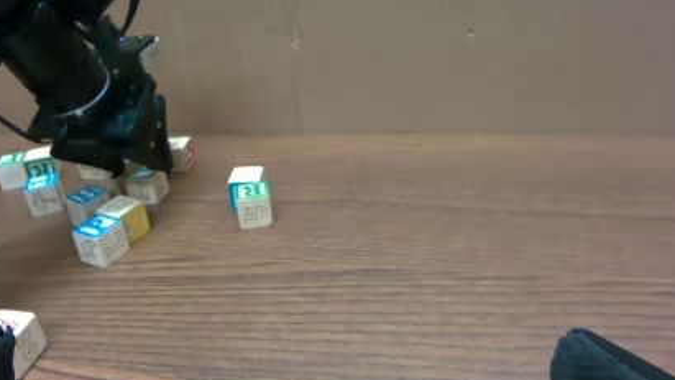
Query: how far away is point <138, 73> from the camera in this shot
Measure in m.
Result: 0.430m.
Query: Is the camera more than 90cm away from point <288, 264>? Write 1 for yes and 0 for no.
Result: 0
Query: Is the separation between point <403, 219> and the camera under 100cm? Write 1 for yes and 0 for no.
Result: 1
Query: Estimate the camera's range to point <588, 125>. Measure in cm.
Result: 59.8cm.
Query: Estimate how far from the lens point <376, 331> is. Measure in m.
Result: 0.357m.
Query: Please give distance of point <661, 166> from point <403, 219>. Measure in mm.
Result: 258mm.
